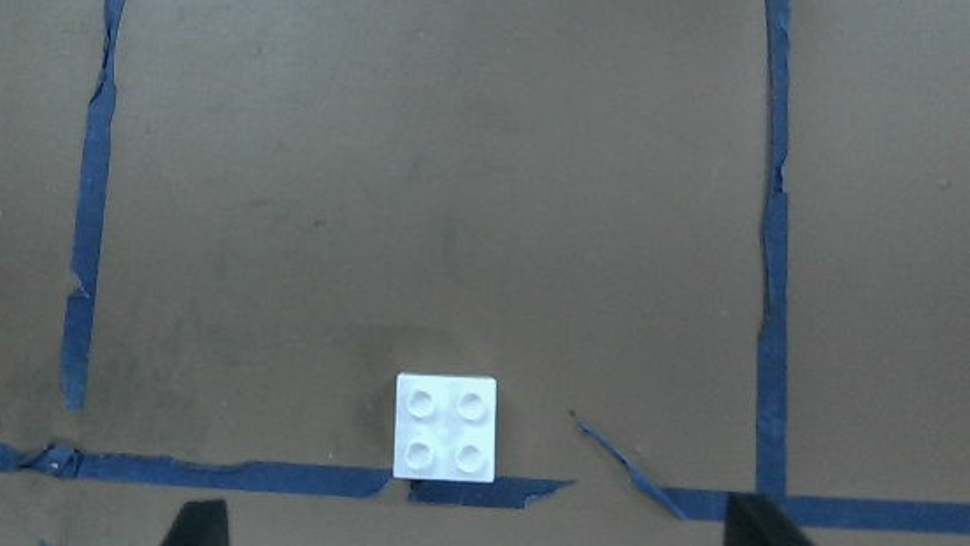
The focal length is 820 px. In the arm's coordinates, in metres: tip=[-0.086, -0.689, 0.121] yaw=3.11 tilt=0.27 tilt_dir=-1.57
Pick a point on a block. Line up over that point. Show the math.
Block: pixel (446, 411)
Going straight down, the gripper lands at: (455, 455)
Gap right in the image ~ -0.002 m
Gap up in the image ~ 0.014 m
Image right, in the arm's axes = (cos(yaw), sin(yaw)) = (cos(3.11), sin(3.11)) = (-1.000, 0.032)
Image up, in the arm's axes = (-sin(yaw), cos(yaw)) = (-0.032, -1.000)
Move = gap right * image right + gap up * image up = -0.002 * (-1.000, 0.032) + 0.014 * (-0.032, -1.000) = (0.002, -0.014) m
Goal = tip + move = (-0.086, -0.689) + (0.002, -0.014) = (-0.084, -0.703) m
Distance to move = sqrt(0.002**2 + (-0.014)**2) = 0.014 m
Lined up to begin with (within 0.02 m)? 0.014 < 0.02, so yes
